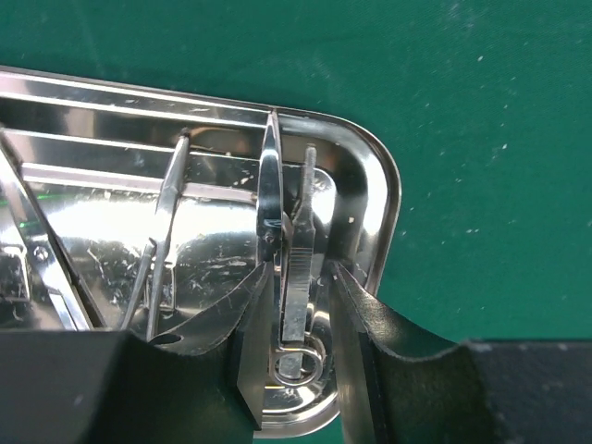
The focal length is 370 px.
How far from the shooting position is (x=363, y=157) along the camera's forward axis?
0.471 feet

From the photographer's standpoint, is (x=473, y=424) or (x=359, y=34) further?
(x=359, y=34)

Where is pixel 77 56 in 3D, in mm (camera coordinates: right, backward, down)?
(-77, -122, -58)

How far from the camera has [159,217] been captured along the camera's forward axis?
0.15m

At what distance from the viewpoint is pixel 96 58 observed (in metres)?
0.12

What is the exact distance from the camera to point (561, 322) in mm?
189

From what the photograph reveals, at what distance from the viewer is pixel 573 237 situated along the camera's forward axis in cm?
16.9

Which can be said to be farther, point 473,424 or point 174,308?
point 174,308

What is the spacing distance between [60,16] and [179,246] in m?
0.09

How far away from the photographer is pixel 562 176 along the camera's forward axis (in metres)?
0.16

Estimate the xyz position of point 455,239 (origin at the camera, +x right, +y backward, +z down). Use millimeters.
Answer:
(69, -164, 5)

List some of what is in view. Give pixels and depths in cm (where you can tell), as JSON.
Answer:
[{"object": "ring-handled steel instrument", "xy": [296, 240]}, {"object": "steel tray", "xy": [375, 185], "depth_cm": 14.8}]

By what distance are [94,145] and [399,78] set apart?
0.12 meters

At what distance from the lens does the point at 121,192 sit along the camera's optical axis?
0.14m

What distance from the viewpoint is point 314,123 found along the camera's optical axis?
0.14 m

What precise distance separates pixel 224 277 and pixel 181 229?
28 mm

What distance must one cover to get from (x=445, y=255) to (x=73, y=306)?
0.17 m

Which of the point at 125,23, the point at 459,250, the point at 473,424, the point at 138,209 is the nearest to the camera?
the point at 473,424
